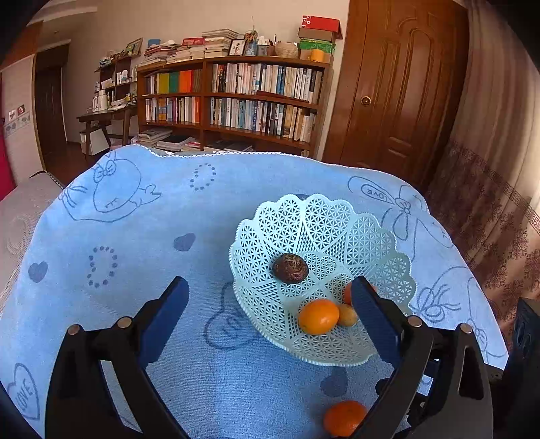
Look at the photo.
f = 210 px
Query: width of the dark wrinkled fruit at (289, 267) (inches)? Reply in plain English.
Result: roughly 1.5 in
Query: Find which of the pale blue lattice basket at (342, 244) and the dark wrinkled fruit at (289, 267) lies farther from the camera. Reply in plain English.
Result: The pale blue lattice basket is the more distant one.
